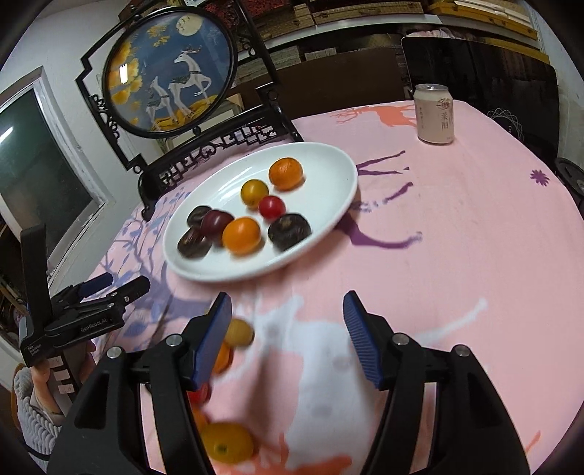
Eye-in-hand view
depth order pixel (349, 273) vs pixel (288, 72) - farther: pixel (288, 72)
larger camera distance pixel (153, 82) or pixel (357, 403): pixel (153, 82)
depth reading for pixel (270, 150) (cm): 35.1
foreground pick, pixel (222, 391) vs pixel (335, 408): pixel (335, 408)
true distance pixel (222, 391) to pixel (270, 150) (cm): 33.9
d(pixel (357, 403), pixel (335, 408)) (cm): 1.4
